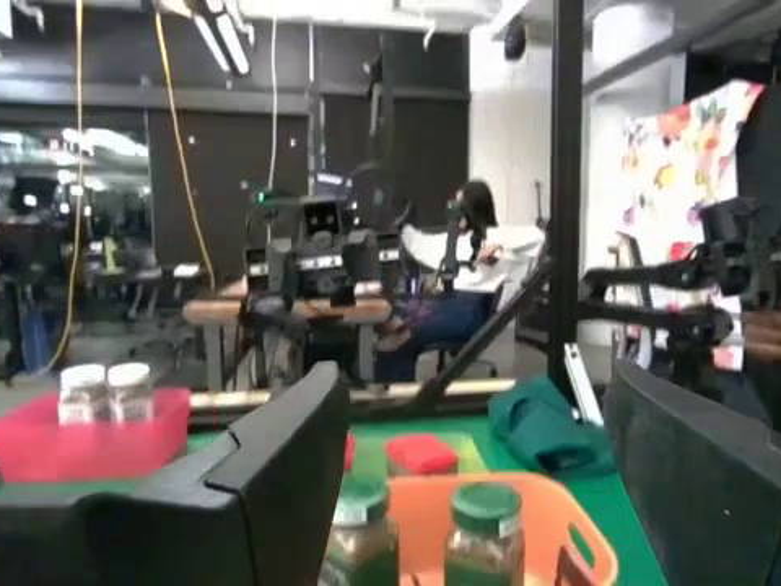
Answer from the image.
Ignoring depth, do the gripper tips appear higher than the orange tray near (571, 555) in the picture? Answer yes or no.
Yes.

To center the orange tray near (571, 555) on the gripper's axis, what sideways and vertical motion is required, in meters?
It's 0.055 meters right and 0.135 meters down in the gripper's frame.

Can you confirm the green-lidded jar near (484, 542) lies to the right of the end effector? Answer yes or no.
Yes

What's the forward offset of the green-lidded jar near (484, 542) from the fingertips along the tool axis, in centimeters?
16.6 centimeters in the pointing direction.

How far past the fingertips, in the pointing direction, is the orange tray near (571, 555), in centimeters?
Roughly 8.6 centimeters ahead of the tips.

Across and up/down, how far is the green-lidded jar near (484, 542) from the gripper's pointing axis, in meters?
You'd move 0.026 meters right and 0.207 meters down.

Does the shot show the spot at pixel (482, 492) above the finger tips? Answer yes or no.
No.

